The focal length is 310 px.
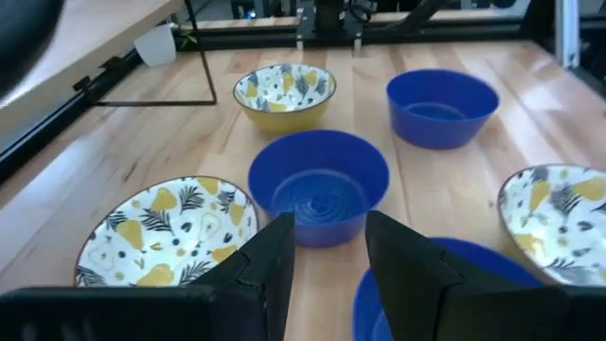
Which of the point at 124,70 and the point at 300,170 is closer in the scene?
the point at 300,170

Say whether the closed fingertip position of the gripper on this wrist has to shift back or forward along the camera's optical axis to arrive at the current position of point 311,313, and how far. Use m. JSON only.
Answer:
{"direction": "forward", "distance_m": 0.110}

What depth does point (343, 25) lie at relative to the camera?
586 millimetres

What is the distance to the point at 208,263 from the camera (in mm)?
245

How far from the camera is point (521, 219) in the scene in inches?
9.42

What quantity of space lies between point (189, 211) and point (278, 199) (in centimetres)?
8.4

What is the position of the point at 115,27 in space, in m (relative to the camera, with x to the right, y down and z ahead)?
(-0.171, -0.131, 0.274)

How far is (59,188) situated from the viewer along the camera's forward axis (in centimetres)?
34.0

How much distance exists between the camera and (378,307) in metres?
0.208

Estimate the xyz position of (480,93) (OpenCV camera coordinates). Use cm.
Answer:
(20.5, -9.3, 35.5)

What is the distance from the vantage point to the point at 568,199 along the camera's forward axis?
0.237 meters

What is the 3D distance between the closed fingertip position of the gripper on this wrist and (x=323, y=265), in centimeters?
14.9

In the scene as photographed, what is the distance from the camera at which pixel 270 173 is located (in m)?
0.301

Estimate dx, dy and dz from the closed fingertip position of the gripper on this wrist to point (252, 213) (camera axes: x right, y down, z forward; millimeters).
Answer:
(-48, 10, 111)

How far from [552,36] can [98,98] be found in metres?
0.763

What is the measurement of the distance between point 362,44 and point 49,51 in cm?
48.9

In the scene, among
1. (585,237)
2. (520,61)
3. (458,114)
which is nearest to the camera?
(585,237)

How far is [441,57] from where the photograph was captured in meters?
0.523

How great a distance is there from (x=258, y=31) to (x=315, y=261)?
0.542 m

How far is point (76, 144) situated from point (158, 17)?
0.701 feet

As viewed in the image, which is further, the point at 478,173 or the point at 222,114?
the point at 222,114

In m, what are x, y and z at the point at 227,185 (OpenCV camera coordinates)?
(-0.061, 0.009, 0.243)

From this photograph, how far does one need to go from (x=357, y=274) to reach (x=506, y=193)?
0.124 m

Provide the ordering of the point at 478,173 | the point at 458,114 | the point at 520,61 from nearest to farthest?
the point at 478,173
the point at 458,114
the point at 520,61

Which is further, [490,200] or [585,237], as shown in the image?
[490,200]

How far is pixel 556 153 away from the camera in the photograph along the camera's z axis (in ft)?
1.062

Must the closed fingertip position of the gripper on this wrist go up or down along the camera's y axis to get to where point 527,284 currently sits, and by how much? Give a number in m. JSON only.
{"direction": "down", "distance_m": 0.047}
